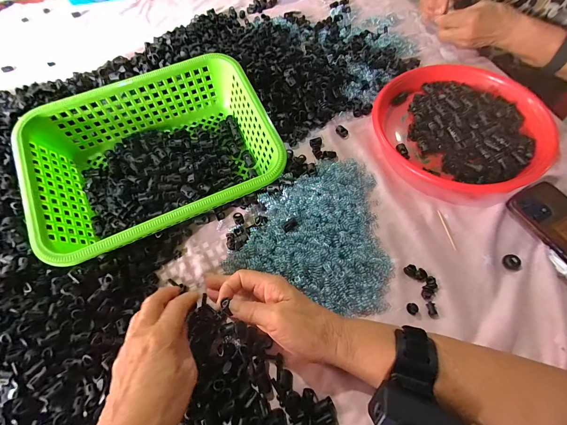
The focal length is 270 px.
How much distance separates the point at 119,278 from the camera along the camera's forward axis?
13.75 inches

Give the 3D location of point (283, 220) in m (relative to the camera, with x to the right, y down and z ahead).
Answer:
(0.000, 0.011, 0.366)

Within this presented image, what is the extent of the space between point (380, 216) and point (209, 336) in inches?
10.60

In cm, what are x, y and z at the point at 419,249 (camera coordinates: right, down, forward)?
(17.7, 4.8, 35.7)

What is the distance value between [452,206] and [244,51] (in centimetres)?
44.3

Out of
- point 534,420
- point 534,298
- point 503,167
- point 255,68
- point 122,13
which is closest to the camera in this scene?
point 534,420

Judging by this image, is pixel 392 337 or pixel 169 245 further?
pixel 169 245

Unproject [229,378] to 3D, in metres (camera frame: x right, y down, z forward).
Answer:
(-0.058, 0.179, 0.297)

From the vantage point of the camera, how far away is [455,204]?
381 mm

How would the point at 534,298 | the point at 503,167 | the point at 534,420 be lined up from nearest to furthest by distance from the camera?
the point at 534,420, the point at 534,298, the point at 503,167

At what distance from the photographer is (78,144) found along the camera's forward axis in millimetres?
405

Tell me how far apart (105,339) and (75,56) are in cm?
66.3

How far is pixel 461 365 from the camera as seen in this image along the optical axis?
247 mm

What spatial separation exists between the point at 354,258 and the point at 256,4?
2.168 feet

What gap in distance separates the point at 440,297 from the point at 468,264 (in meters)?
0.058

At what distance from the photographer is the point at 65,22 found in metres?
0.699

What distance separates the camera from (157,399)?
0.218 meters

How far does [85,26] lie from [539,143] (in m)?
0.981

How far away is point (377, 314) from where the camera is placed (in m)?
0.325

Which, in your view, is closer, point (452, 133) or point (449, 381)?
point (449, 381)

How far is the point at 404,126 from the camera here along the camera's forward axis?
450 mm

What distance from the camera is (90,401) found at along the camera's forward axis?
27.7 cm
